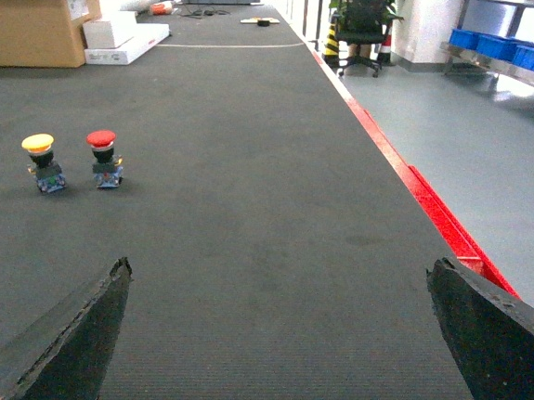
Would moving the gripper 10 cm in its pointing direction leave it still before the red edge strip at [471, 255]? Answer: Yep
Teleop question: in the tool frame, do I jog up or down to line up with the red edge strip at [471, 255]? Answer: Down
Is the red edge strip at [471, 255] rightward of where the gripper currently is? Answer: Yep
